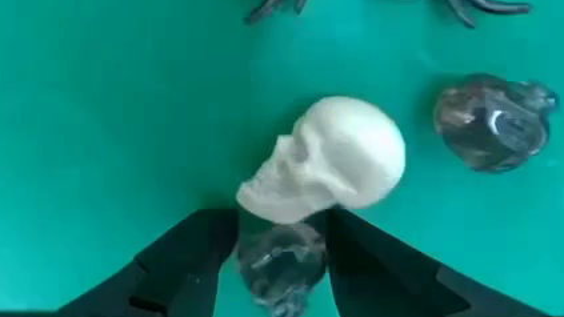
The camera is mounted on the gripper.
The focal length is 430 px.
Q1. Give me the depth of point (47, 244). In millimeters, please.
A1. 82 mm

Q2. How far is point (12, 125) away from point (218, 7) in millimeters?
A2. 42 mm

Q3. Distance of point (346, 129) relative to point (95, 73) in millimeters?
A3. 43 mm

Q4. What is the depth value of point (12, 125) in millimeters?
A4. 71 mm

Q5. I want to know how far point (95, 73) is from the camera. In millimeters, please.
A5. 70 mm

